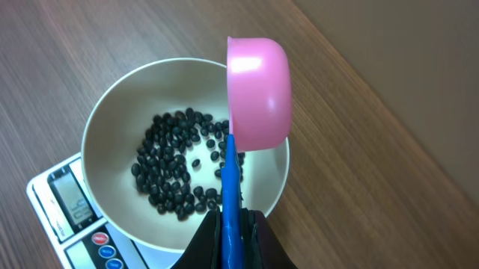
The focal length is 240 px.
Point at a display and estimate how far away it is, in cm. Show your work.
Location: (65, 184)
Edges: (62, 176), (84, 220)
Span in the image = sqrt((84 - 62)**2 + (220 - 176)**2) = 49 px
Real span ~ 5.0 cm
Distance from the camera = focal length * real span / span in the image = 240 * 5.0 / 49 = 24.5 cm
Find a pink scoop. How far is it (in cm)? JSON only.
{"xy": [260, 104], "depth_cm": 12.4}
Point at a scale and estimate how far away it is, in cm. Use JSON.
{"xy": [92, 246], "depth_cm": 22.9}
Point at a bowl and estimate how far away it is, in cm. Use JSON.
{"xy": [174, 84], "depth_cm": 24.6}
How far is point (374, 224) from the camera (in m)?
0.317
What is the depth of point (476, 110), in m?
0.307
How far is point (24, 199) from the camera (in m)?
0.247
